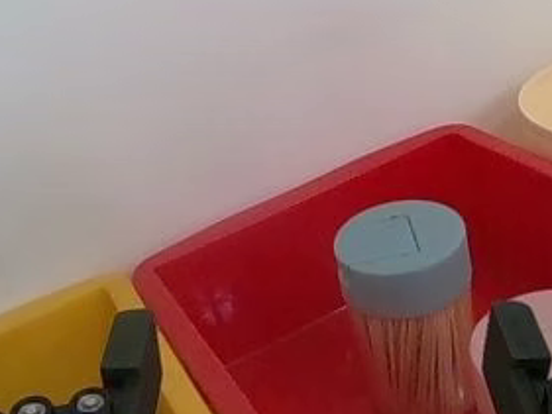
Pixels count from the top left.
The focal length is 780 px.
Looking at this photo, what's the depth of point (224, 57)? Report lengths in metres. Return JSON. Answer: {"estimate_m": 0.353}
how far is point (81, 307) from point (505, 205) in real life
Report lengths in metres. Return JSON. Answer: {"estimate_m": 0.191}
What's the distance from my viewpoint to point (505, 205)? Report lengths in metres. Return JSON. Answer: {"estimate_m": 0.346}
From the camera, how far is point (270, 401)? Report lengths in metres. Return JSON. Answer: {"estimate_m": 0.332}
